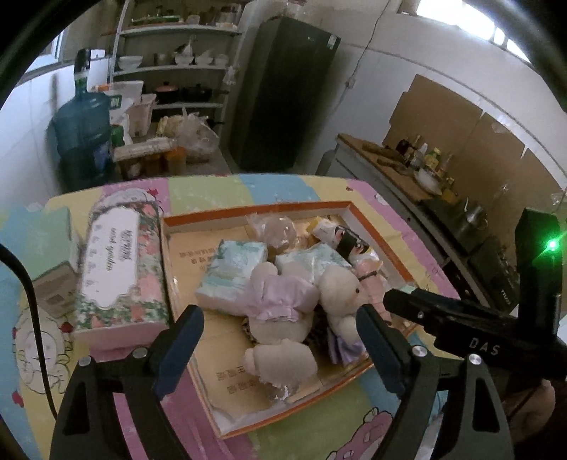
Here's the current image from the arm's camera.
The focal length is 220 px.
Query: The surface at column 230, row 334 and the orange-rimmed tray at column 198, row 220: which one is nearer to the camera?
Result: the surface at column 230, row 334
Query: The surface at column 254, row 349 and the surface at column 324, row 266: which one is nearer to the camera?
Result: the surface at column 254, row 349
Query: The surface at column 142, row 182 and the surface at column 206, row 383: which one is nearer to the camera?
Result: the surface at column 206, row 383
